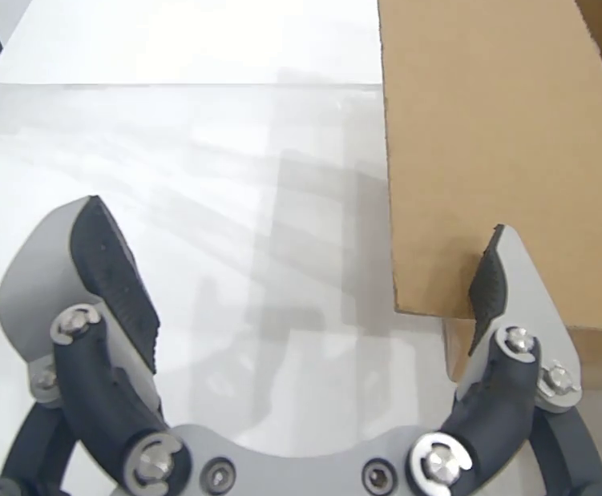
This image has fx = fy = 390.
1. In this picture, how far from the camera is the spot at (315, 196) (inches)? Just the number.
11.7
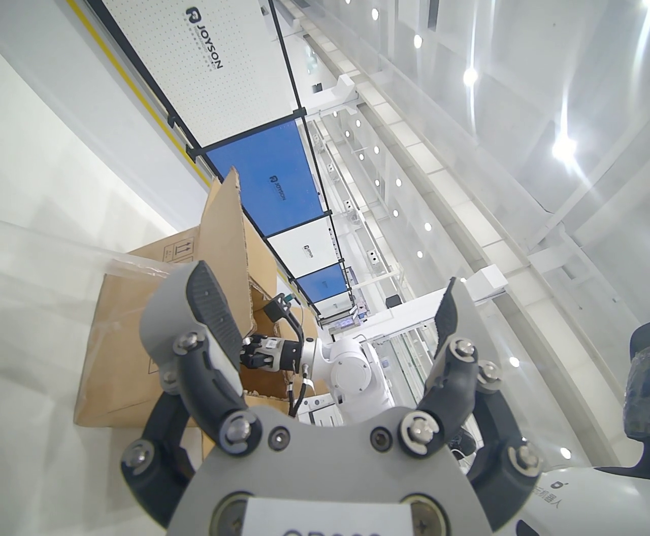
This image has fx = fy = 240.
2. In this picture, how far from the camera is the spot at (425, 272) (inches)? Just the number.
261.7
